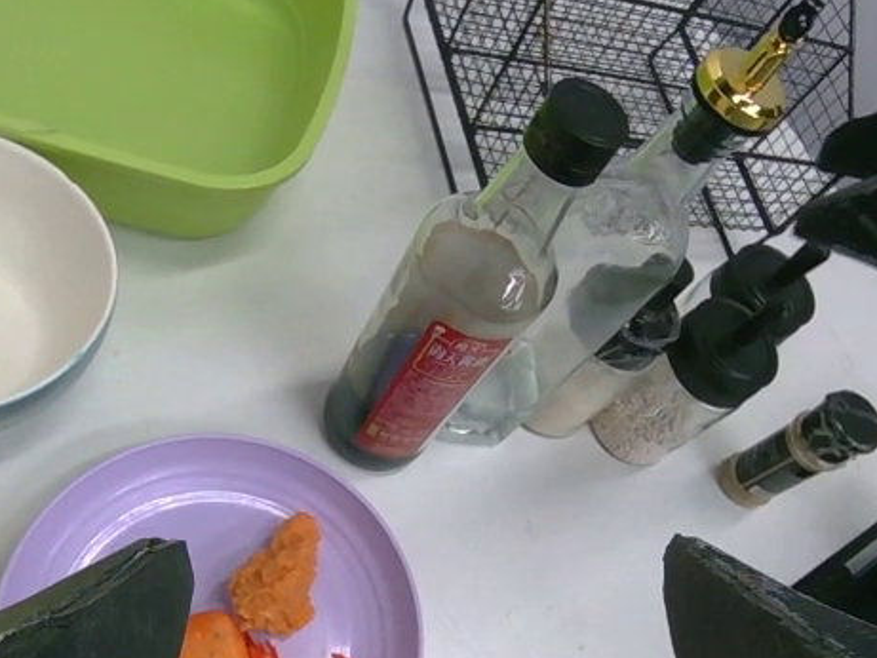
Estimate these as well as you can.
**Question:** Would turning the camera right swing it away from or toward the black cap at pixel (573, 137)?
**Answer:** toward

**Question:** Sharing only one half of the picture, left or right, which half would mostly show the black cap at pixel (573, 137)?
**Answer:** right

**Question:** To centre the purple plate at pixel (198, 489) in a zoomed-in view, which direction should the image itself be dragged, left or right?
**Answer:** right

